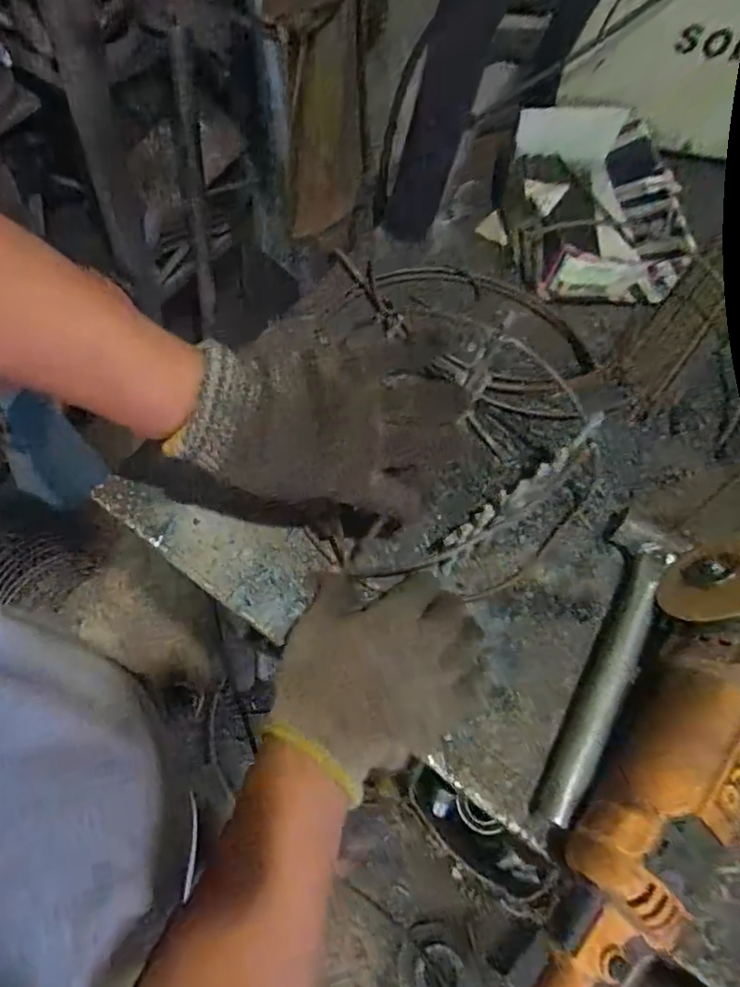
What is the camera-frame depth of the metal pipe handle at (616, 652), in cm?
40.5
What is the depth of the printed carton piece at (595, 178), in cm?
60.8
